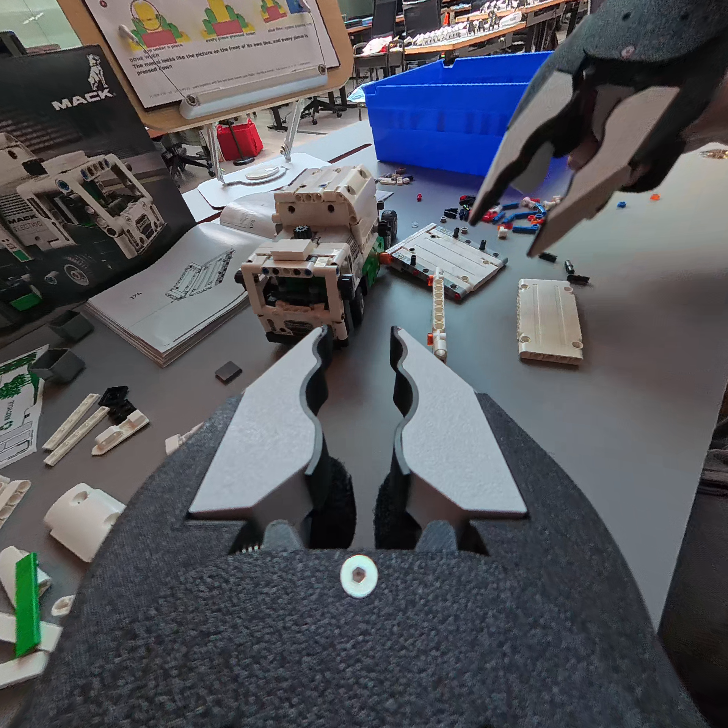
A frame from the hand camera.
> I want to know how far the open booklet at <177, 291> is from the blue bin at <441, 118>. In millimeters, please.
Looks like 418 millimeters.
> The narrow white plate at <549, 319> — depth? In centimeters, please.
Its depth is about 23.1 centimeters.
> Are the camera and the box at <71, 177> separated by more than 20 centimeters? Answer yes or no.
Yes.
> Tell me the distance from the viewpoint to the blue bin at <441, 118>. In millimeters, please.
Estimated at 425 millimeters.
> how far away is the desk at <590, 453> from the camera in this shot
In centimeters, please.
It's 17.0 centimeters away.
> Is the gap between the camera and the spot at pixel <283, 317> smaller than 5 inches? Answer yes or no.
No.
